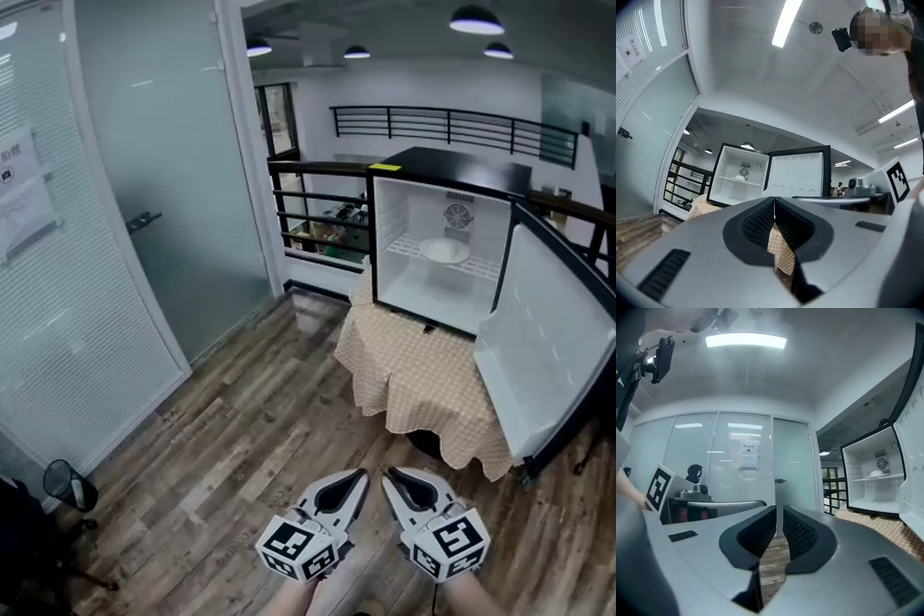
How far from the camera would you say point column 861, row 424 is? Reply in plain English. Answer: About 2.02 meters from the camera.
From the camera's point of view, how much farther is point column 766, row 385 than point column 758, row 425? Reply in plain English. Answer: That's about 0.26 meters.
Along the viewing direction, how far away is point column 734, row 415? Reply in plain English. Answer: About 1.69 meters.
